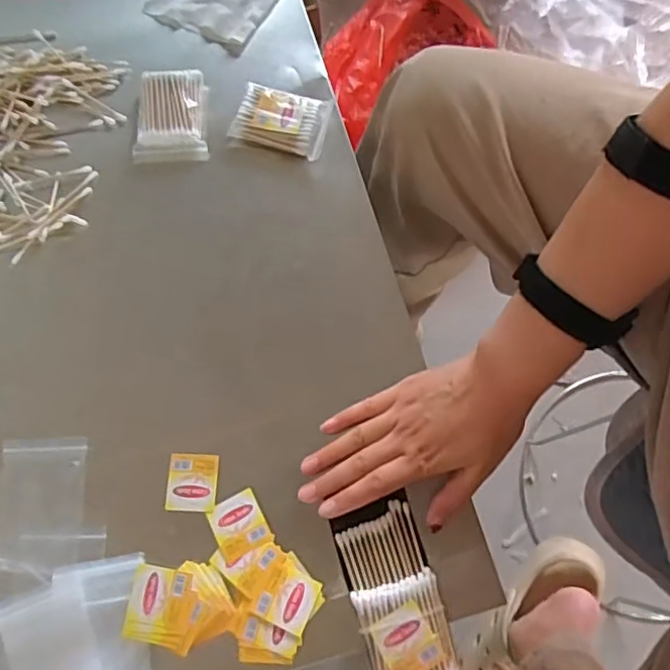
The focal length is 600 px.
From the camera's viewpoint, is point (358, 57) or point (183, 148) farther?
point (358, 57)

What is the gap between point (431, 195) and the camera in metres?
0.54

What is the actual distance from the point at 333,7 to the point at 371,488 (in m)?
1.05

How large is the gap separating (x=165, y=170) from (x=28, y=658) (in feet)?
1.33

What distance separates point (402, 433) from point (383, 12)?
0.82 m

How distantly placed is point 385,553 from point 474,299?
0.59m

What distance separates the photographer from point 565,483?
869mm

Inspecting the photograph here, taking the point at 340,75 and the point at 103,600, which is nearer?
the point at 103,600

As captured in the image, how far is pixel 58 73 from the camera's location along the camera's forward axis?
1.824 ft

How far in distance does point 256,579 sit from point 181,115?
1.313ft

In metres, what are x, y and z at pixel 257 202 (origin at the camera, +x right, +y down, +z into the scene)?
(-0.069, -0.119, 0.535)

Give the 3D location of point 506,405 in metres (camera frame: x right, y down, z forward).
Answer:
(0.119, 0.049, 0.413)

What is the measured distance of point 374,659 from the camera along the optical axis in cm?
41.9

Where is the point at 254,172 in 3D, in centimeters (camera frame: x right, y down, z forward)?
(-7.3, -14.9, 54.6)

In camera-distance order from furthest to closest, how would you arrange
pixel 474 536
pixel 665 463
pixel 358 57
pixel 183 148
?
1. pixel 358 57
2. pixel 183 148
3. pixel 474 536
4. pixel 665 463

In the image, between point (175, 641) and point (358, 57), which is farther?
point (358, 57)

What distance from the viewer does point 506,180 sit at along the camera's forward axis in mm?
458

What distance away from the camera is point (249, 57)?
57.0cm

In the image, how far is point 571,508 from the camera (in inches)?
33.83

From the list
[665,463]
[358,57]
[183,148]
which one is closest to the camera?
[665,463]

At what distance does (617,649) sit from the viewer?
87.6cm

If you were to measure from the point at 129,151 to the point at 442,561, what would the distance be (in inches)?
17.50

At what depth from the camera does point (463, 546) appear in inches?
17.62
